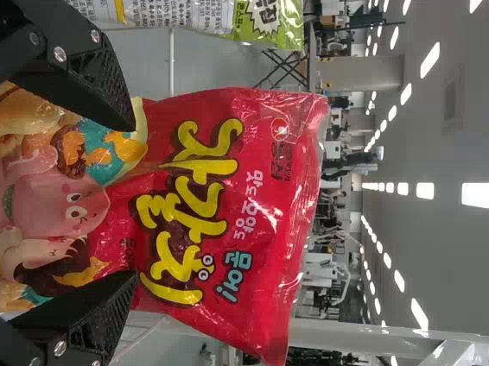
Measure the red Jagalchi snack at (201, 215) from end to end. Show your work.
Actual size ≈ 14.7 cm
Opposite edges: (181, 320), (227, 89)
Size in pixels = √((227 - 181)² + (320 - 89)²) = 236 px
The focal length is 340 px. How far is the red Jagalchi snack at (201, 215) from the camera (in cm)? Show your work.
Depth = focal length × actual size / size in pixels = 340 × 14.7 / 236 = 21.2 cm
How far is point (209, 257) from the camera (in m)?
0.202
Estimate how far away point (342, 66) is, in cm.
601.5
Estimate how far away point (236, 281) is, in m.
0.202
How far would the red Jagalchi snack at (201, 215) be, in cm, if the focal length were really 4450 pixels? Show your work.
Depth = focal length × actual size / size in pixels = 4450 × 14.7 / 236 = 277.2 cm
